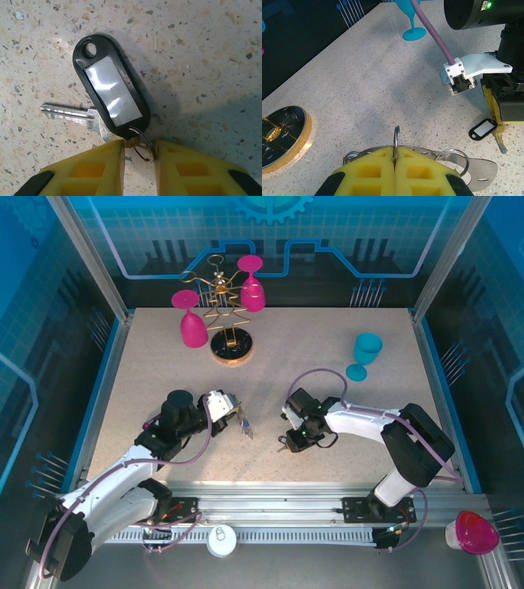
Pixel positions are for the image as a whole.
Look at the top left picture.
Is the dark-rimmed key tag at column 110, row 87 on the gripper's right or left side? left
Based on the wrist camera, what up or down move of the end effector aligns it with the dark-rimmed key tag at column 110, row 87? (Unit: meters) up: 0.029 m
